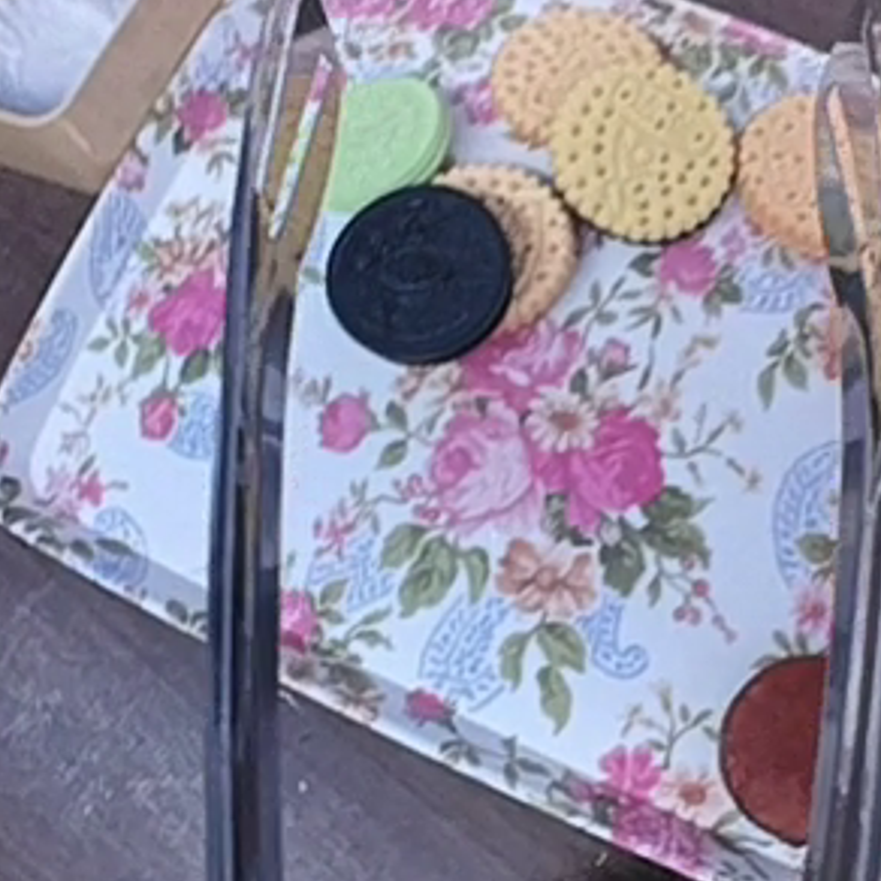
- Suppose the fingers open to 3 centimeters. Is the black cookie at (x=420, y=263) narrow enough to slip between them? Yes or no?
= No
- what's the camera-frame offset from the black cookie at (x=420, y=263) to the flowery tray at (x=556, y=541) (left/right, up/down, forward/back)? [cm]
= right: 3.3, down: 6.7, forward: 1.5
